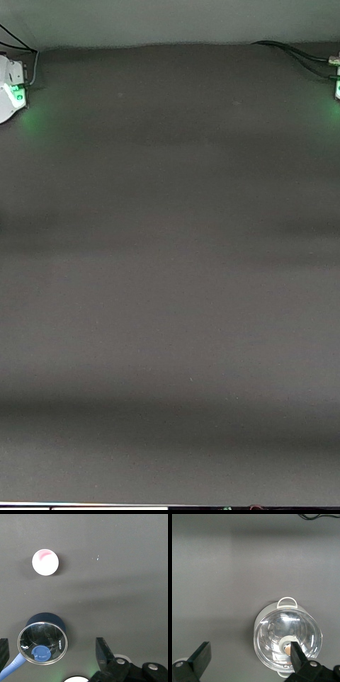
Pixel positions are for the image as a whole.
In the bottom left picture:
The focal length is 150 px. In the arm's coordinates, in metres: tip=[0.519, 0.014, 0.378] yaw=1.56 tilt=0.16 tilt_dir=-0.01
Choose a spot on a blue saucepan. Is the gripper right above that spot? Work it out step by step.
Blue saucepan: at (42, 641)
Where the gripper would land: (58, 582)
Error right in the picture ≈ -0.060 m
Error up in the picture ≈ -0.191 m
Picture right, in the arm's axes = (cos(yaw), sin(yaw)) = (cos(1.56), sin(1.56)) = (0.011, 1.000)
Picture up, in the arm's axes = (-sin(yaw), cos(yaw)) = (-1.000, 0.011)
Move = error right × picture right + error up × picture up = -0.060 × (0.011, 1.000) + (-0.191) × (-1.000, 0.011) = (0.190, -0.062) m
Target = tip + move = (0.519, 0.014) + (0.190, -0.062) = (0.709, -0.048) m
Distance to move = √(0.190² + (-0.062)²) = 0.200 m
Lined up (within 0.02 m)? 0.200 ≥ 0.02, so no
